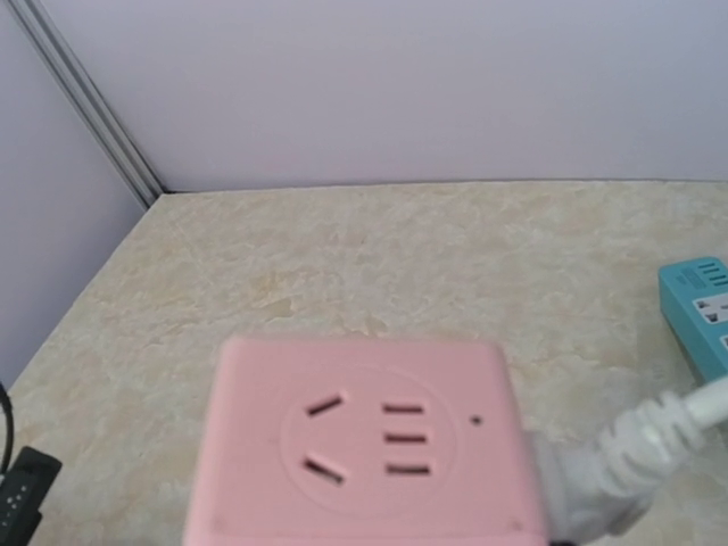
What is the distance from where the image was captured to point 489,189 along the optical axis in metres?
0.590

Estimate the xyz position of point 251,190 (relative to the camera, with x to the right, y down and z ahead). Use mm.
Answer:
(-141, -110, 758)

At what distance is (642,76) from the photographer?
45.4 cm

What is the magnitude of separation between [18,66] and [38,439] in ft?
1.558

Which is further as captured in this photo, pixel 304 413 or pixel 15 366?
pixel 15 366

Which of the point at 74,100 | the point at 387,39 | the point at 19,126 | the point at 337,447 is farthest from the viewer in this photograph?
the point at 74,100

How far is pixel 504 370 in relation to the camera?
0.111 m

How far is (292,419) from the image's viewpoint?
0.100 m

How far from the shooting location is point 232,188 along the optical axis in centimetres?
79.5

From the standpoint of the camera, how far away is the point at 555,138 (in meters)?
0.535

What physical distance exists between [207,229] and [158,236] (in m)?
0.086

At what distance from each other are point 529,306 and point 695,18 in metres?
0.270

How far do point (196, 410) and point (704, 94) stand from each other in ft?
1.735

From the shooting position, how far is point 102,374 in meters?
0.597

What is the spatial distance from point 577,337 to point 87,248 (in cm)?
66.9

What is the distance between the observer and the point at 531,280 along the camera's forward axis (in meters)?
0.487

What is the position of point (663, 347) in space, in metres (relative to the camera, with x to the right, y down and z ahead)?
(0.225, 0.055, 0.396)

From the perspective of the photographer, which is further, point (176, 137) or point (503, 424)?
point (176, 137)

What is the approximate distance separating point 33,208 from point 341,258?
1.433 feet

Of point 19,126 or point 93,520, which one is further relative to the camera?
point 19,126

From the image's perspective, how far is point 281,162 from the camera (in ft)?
2.350

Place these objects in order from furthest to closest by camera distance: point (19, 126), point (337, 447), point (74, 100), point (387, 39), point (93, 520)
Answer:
1. point (74, 100)
2. point (19, 126)
3. point (387, 39)
4. point (93, 520)
5. point (337, 447)

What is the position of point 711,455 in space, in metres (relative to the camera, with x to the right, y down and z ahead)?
(0.227, 0.117, 0.330)
